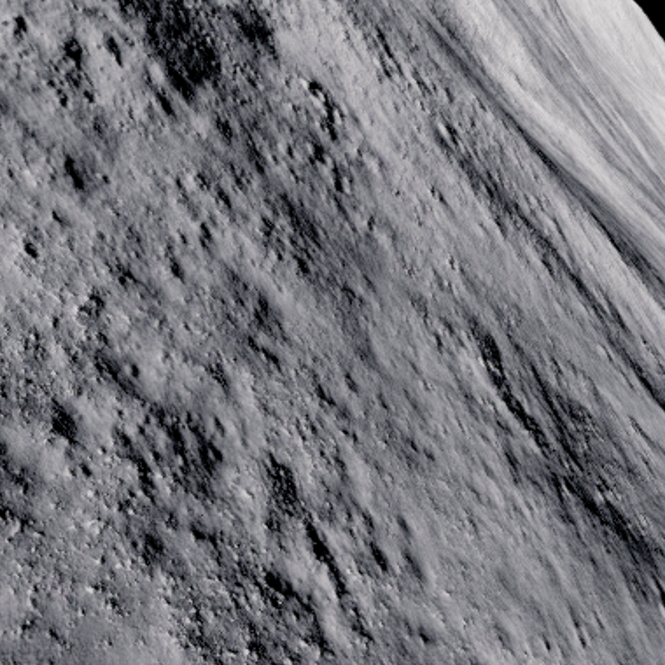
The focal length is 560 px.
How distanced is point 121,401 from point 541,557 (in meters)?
9.47

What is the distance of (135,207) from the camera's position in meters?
11.5

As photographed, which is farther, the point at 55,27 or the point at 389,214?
the point at 389,214

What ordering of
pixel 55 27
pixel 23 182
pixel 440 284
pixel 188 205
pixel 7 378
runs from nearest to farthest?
1. pixel 7 378
2. pixel 23 182
3. pixel 188 205
4. pixel 55 27
5. pixel 440 284

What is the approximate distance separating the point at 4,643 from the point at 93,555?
1240 mm

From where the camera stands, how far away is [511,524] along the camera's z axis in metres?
12.1

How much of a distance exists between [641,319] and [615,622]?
90.4 feet

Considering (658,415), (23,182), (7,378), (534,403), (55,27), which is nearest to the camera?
(7,378)

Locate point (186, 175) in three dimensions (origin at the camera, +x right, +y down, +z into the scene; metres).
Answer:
(-3.11, -3.37, 13.26)

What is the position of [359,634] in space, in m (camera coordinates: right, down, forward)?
(0.43, 4.57, 8.04)

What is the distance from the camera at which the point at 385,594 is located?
28.9 feet

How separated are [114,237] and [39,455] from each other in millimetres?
4622

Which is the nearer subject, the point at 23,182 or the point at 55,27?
the point at 23,182

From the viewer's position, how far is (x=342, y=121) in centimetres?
2100

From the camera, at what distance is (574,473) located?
15.6m

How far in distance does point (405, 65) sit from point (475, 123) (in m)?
5.95

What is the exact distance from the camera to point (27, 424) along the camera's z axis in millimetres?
7512

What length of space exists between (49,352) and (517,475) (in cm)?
1067

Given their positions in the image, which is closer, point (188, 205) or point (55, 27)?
point (188, 205)

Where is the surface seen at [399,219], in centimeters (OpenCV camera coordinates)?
(239, -372, 1924)

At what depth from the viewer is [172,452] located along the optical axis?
27.7 feet

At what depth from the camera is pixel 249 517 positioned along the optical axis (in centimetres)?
841

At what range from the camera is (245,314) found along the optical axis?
37.8ft
